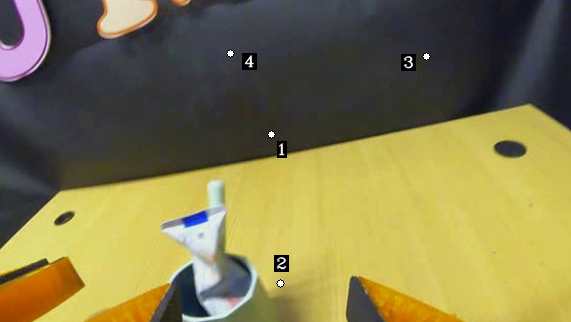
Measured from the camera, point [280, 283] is 319mm away.
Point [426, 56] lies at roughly 514mm from the camera.
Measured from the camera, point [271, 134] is 595mm away.
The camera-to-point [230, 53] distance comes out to 521mm.
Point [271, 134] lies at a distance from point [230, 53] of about 177mm.
